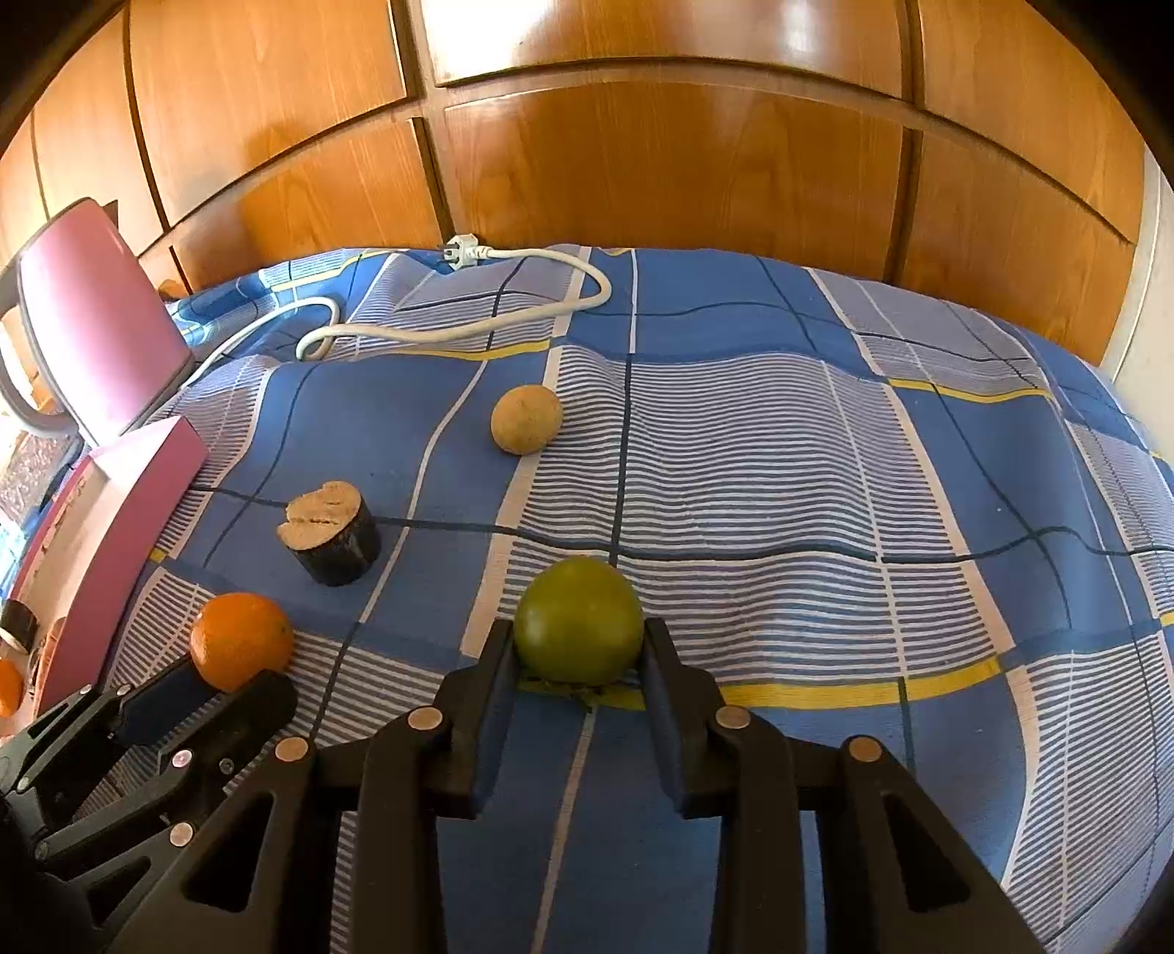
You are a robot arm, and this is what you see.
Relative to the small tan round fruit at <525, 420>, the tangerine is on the left in the image.
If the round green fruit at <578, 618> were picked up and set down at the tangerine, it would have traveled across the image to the left.
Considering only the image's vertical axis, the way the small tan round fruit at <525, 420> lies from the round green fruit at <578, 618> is up.
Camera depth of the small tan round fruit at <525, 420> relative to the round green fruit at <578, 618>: farther.
